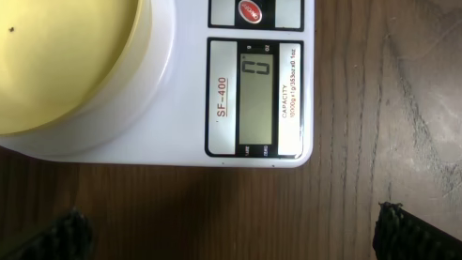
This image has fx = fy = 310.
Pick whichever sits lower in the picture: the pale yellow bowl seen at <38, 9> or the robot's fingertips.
the robot's fingertips
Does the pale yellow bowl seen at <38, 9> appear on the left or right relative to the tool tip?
left
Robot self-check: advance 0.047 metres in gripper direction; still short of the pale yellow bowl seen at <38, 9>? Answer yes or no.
yes
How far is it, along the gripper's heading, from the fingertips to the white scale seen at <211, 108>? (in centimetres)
8.7 centimetres
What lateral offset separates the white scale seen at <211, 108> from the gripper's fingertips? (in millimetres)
12 millimetres left
